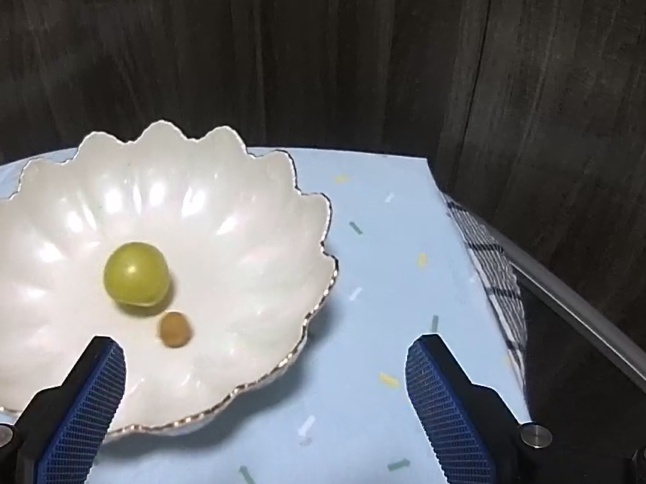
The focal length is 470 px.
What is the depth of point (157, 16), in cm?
57.4
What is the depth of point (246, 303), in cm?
33.3
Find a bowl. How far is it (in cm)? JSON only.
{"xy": [239, 237], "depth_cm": 37.5}
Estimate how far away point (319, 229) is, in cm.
31.2
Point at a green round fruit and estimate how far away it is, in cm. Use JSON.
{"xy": [134, 274], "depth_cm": 30.9}
